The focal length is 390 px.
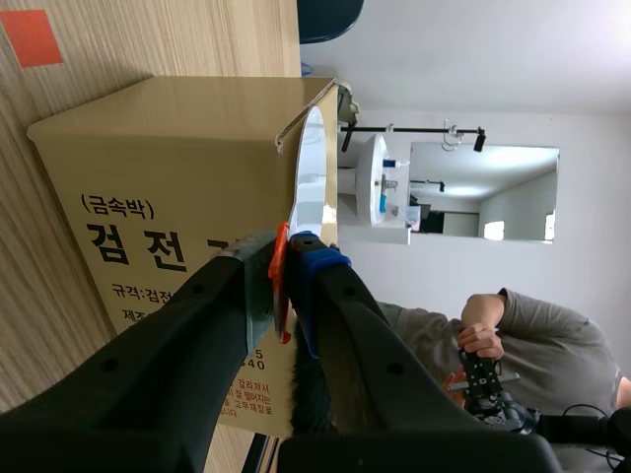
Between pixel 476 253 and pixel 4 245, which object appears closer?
pixel 4 245

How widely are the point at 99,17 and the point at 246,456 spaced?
0.426m

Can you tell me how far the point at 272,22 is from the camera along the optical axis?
415 mm

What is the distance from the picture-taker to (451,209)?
8.437 ft

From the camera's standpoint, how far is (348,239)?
238.7 centimetres

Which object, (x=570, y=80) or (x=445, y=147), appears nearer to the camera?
(x=570, y=80)

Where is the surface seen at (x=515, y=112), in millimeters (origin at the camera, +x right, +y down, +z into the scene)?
(1128, -708, 2227)

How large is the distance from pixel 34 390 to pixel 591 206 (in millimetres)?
2577

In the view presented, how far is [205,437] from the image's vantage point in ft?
0.268

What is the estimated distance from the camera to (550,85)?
1.875 metres

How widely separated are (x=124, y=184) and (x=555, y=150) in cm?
252.5

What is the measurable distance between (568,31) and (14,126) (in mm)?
1839

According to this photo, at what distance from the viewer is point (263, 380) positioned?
0.619 feet

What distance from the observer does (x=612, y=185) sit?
2113 millimetres

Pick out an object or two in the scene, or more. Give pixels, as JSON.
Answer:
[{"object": "thin orange handle", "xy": [278, 287]}]

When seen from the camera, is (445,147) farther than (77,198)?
Yes

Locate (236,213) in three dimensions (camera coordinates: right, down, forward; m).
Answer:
(-0.031, -0.008, 0.142)

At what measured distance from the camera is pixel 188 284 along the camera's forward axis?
0.090m
